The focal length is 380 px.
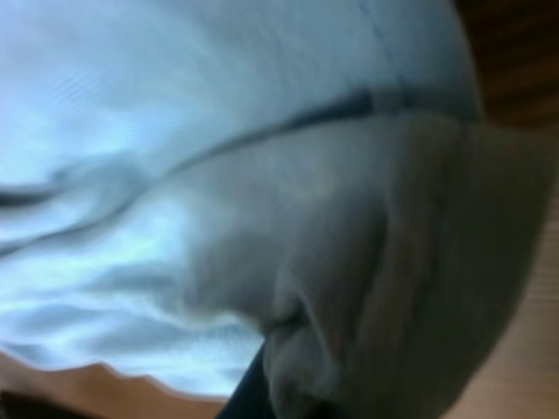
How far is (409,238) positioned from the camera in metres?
0.07

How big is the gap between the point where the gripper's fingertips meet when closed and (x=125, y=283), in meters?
0.06

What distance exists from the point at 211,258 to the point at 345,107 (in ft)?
0.18

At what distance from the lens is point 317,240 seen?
8.5cm

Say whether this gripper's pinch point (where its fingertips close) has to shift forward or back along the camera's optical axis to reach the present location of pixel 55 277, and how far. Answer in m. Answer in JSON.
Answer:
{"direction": "forward", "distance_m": 0.037}

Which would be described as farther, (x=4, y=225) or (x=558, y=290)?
(x=4, y=225)

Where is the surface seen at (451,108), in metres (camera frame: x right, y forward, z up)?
(0.031, 0.067, 0.018)

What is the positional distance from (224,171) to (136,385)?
0.766 ft

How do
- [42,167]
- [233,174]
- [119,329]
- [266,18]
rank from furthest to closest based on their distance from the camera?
[119,329] → [42,167] → [233,174] → [266,18]

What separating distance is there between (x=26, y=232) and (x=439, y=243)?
129 mm

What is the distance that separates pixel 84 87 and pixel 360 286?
7.7 cm

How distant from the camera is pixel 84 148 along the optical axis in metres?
0.10

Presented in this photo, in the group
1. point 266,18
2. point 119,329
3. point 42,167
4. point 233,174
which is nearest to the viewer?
point 266,18

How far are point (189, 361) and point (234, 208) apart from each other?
0.07 meters

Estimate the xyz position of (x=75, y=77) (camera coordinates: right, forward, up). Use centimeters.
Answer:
(-4.6, 8.8, 3.0)

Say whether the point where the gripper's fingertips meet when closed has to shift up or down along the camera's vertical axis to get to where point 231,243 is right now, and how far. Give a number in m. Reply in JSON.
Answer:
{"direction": "up", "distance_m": 0.026}

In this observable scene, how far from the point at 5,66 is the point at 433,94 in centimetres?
9.8

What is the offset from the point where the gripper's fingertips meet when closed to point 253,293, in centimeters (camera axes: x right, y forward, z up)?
(-1.3, 0.6, 1.2)

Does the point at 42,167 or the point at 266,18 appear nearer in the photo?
the point at 266,18

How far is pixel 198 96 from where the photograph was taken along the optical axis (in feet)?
0.27

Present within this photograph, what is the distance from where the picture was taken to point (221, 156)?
0.09 m

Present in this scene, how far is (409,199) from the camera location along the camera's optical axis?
7.4 cm

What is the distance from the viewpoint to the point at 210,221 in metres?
0.10

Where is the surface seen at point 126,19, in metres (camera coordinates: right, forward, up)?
(-0.030, 0.075, 0.037)

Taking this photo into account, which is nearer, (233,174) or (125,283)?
(233,174)

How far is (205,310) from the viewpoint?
111 mm

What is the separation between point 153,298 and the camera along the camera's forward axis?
0.394 feet
